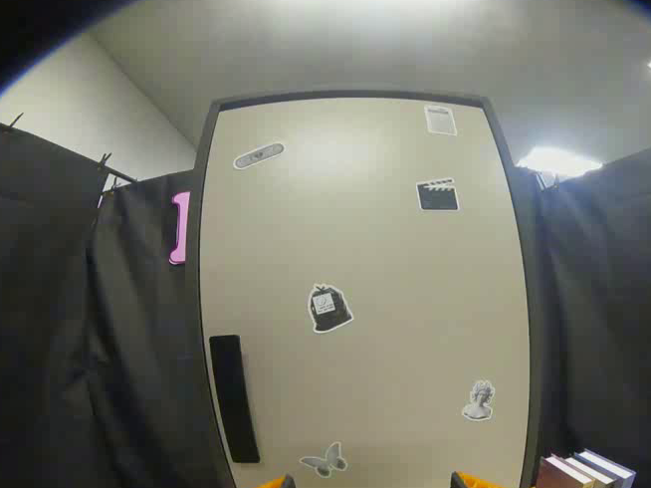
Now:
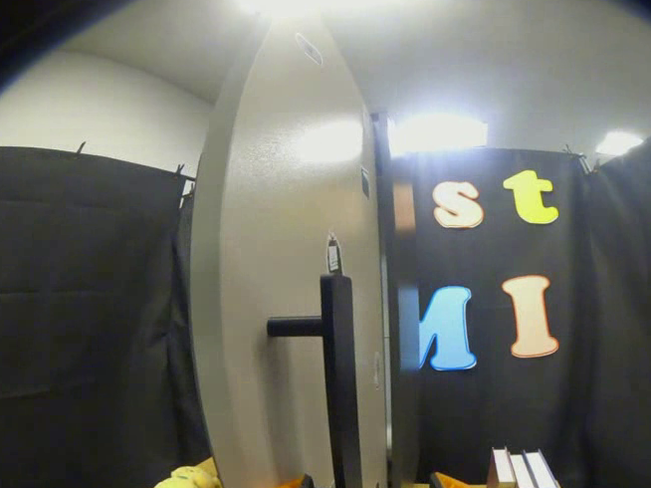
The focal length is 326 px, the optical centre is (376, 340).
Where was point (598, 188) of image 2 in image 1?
[559, 204]
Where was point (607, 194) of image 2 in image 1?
[569, 209]
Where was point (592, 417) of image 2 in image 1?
[572, 415]
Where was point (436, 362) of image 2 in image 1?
hidden
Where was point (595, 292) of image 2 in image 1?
[560, 299]
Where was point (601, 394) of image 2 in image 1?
[578, 393]
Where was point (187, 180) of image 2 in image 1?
[110, 174]
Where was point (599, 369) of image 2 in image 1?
[573, 371]
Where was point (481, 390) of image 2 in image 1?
hidden
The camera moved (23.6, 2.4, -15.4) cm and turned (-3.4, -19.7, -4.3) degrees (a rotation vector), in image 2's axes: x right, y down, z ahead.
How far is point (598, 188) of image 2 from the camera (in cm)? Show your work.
In image 1: (559, 204)
Lens distortion: too large to triangulate
Depth ≈ 80.9 cm
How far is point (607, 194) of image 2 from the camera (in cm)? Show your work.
In image 1: (569, 209)
Lens distortion: too large to triangulate
Depth ≈ 76.8 cm
